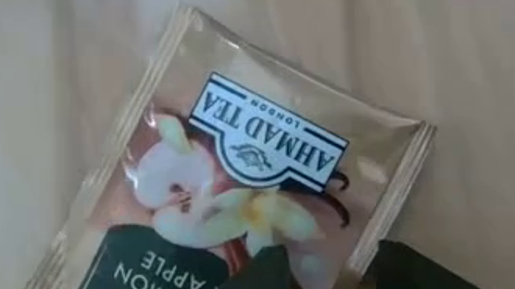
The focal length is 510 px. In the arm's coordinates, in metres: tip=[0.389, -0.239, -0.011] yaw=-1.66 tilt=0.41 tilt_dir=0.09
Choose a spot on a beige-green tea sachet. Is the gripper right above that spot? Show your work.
Beige-green tea sachet: at (222, 186)
Going straight down, the gripper lands at: (327, 255)
Offset right in the image ≈ -0.021 m
Offset up in the image ≈ 0.015 m
Image right, in the arm's axes = (cos(yaw), sin(yaw)) = (cos(-1.66), sin(-1.66)) = (-0.089, -0.996)
Image up, in the arm's axes = (-sin(yaw), cos(yaw)) = (0.996, -0.089)
Move = offset right × image right + offset up × image up = -0.021 × (-0.089, -0.996) + 0.015 × (0.996, -0.089) = (0.017, 0.020) m
New position = tip + move = (0.389, -0.239) + (0.017, 0.020) = (0.406, -0.219) m
Length of the move = √(0.017² + 0.020²) = 0.026 m
Lined up (within 0.02 m)? 0.026 ≥ 0.02, so no
